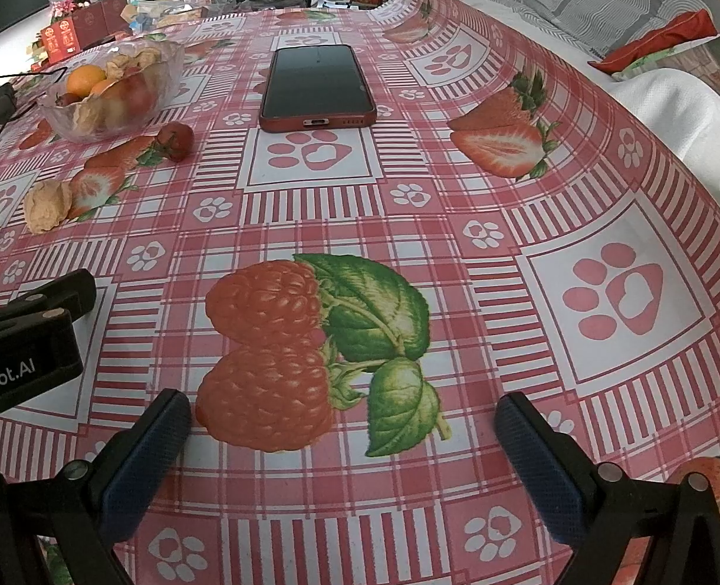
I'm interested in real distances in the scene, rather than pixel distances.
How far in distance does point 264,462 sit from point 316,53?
314mm

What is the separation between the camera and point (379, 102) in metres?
0.23

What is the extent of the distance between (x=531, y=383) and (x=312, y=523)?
87 millimetres

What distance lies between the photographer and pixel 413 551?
0.09 metres

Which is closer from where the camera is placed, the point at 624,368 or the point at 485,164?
the point at 624,368

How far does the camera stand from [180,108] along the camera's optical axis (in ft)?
0.75

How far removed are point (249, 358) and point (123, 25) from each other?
311.2 cm

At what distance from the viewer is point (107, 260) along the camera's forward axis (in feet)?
0.47

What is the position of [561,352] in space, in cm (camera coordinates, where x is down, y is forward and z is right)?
(2.3, 12.4, 7.8)

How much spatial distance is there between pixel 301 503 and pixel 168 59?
0.27 metres

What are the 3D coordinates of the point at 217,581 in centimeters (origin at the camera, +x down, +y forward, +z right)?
(8.6, 7.7, -4.1)

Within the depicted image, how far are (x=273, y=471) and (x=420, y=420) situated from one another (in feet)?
0.16

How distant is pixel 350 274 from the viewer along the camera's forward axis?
144mm

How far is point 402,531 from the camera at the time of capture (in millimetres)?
91

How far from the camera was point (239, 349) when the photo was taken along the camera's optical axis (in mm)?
123

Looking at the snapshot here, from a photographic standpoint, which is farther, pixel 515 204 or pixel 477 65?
pixel 477 65

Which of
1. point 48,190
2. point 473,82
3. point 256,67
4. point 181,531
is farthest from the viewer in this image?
point 256,67

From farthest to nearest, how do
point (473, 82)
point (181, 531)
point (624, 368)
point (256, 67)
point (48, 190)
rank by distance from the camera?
point (256, 67) > point (473, 82) > point (48, 190) > point (624, 368) > point (181, 531)

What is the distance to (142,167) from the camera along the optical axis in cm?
18.2

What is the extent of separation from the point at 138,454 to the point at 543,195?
19.5cm

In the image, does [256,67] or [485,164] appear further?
[256,67]

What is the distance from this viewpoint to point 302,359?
0.12m

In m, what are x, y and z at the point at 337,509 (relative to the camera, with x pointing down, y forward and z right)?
(0.064, 0.094, -0.006)
